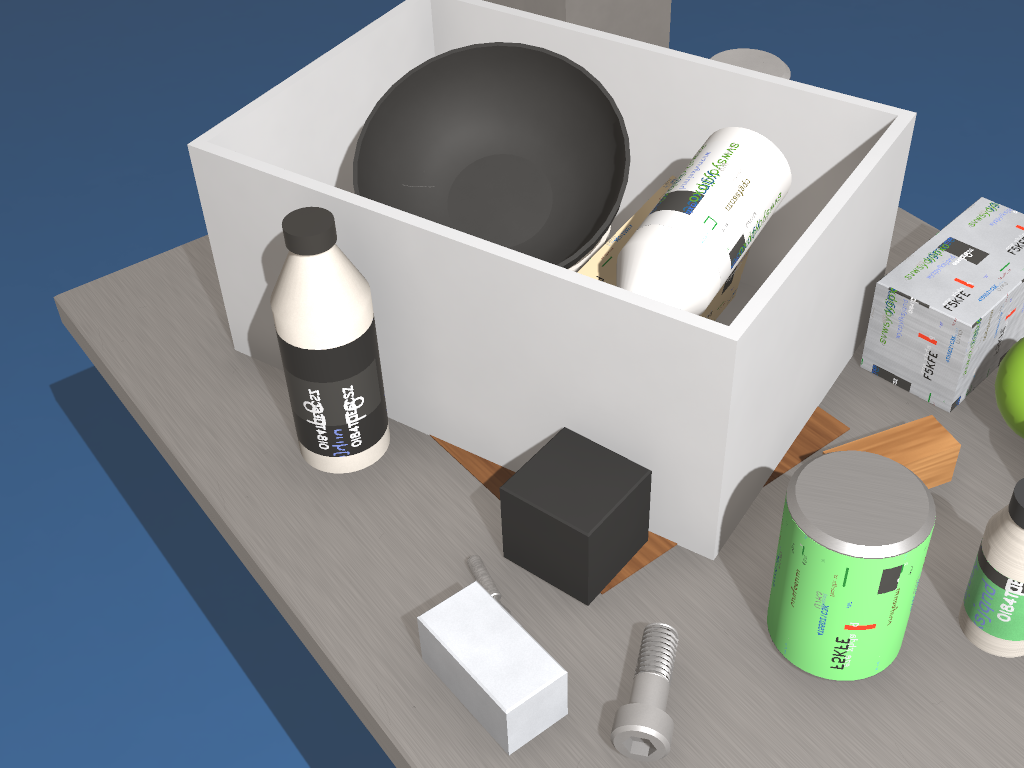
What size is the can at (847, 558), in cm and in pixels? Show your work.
True size ≈ 12.6 cm
Edges: (818, 677), (873, 454)
Size in pixels = sqrt((873 - 818)^2 + (677 - 454)^2) = 230 px
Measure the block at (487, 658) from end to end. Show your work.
True size ≈ 8.7 cm
Edges: (439, 604), (549, 726)
Size in pixels = sqrt((549 - 439)^2 + (726 - 604)^2) = 164 px
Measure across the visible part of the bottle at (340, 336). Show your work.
True size ≈ 5.8 cm
Edges: (280, 349), (375, 330)
Size in pixels = sqrt((375 - 280)^2 + (349 - 330)^2) = 97 px
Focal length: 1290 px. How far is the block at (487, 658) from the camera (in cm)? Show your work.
Distance = focal length * true size / size in pixels = 1290 * 8.7 / 164 = 68.4 cm
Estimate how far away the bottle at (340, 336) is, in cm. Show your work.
Distance = focal length * true size / size in pixels = 1290 * 5.8 / 97 = 77.1 cm
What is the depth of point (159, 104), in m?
2.463
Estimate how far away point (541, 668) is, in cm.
66.4
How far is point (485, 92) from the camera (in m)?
0.899
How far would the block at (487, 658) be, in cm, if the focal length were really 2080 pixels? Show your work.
Distance = focal length * true size / size in pixels = 2080 * 8.7 / 164 = 110.3 cm
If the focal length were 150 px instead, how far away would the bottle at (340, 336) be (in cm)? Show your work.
Distance = focal length * true size / size in pixels = 150 * 5.8 / 97 = 9.0 cm
